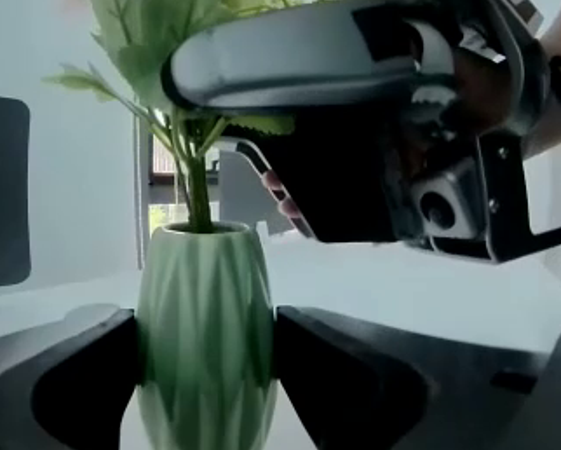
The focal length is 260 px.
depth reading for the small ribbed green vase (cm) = 7.4
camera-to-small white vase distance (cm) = no small white vase in this image
